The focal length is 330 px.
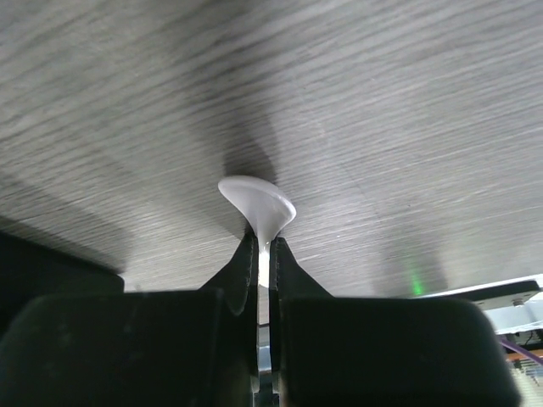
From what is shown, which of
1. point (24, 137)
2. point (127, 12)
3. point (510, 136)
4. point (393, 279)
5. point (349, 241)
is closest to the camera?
point (127, 12)

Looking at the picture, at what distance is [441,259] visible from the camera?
21.2cm

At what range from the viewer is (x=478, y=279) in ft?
0.901

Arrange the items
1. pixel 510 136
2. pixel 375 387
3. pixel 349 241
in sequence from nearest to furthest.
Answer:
pixel 375 387 → pixel 510 136 → pixel 349 241

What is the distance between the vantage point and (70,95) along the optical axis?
7.4 cm

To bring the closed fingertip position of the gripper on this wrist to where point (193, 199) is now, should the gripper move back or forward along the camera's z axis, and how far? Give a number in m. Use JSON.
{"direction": "back", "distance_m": 0.032}

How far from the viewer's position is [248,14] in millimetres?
63

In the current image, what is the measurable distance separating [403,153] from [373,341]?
88 mm

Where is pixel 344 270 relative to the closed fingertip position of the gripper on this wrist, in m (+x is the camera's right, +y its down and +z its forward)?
(0.048, 0.025, 0.059)

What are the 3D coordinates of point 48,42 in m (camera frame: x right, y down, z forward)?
(-0.043, -0.031, 0.063)

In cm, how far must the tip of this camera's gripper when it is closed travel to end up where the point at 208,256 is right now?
3.4

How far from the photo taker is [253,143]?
95 millimetres

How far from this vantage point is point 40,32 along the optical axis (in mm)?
62

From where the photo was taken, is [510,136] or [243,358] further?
[510,136]

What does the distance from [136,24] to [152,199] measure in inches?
2.51

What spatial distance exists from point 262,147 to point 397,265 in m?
0.153

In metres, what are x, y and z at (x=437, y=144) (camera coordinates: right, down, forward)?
(0.052, -0.019, 0.105)

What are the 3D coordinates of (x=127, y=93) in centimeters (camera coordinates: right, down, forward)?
(-3.3, -2.5, 7.6)

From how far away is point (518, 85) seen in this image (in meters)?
0.087

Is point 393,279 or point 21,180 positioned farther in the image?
point 393,279

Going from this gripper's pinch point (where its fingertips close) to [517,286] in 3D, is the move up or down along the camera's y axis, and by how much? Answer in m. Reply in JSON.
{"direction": "down", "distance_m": 0.058}

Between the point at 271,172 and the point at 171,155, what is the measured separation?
1.24 inches

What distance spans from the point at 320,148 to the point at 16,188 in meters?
0.094

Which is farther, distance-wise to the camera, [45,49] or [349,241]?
[349,241]

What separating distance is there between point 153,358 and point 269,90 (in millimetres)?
64

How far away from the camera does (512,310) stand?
14.36 inches

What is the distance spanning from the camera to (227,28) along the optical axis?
0.213 feet
